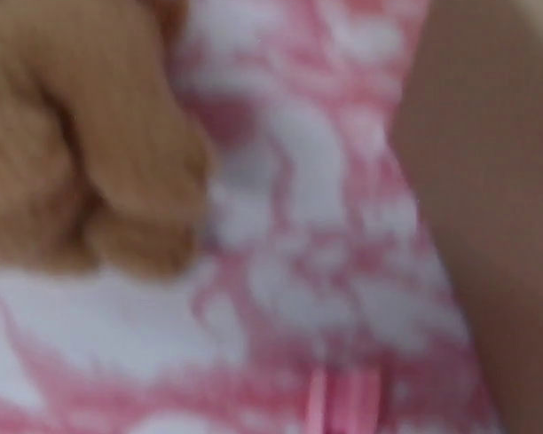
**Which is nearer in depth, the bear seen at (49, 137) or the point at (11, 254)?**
The bear seen at (49, 137).

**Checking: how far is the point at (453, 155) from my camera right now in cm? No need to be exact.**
26cm.

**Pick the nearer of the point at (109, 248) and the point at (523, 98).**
The point at (523, 98).

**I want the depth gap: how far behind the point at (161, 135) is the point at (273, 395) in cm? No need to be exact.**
7cm.

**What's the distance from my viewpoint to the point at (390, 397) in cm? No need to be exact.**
28cm.

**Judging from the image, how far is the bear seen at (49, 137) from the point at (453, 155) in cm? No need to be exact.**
17cm.

